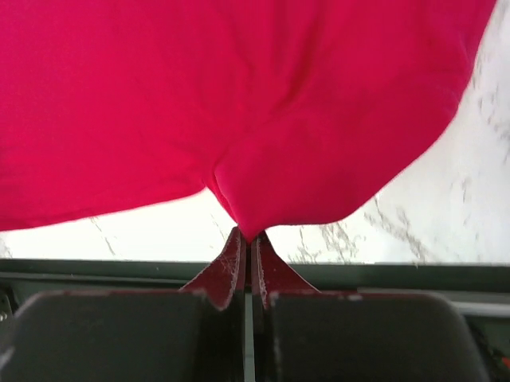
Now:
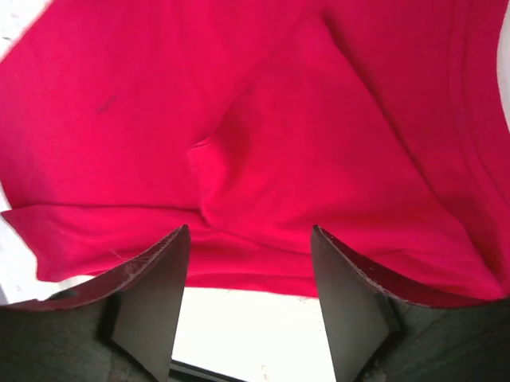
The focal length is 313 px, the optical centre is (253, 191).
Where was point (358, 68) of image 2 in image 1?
out of view
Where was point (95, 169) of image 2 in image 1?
[50, 21]
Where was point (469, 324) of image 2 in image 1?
on the gripper
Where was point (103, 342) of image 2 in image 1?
on the gripper
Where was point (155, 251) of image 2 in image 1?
on the gripper
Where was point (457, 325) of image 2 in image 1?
on the gripper
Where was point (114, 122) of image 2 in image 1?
out of view
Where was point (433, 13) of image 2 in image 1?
out of view
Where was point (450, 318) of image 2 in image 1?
on the gripper
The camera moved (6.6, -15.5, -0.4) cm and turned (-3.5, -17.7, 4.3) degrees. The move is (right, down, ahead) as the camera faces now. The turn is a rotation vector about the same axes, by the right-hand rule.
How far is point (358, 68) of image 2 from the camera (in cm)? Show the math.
In image 1: out of view, so can't triangulate
Depth ≈ 18.5 cm
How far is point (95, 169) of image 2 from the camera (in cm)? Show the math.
In image 1: (50, 21)
Lens distortion: small
Without the rotation = (50, 21) rotated by (3.5, 17.7, -4.3) degrees = (153, 32)
Disparity in y = 32 − 169 = -137 px
Pixels from centre = 32 − 191 = -159 px
Depth = (focal length × move down − pixels from centre × move ahead) / disparity = (313 × (-15.5) − (-159) × (-0.4)) / (-137) = (-4851.5 − 63.6) / (-137) = -4915.1 / (-137) = 35.9 cm
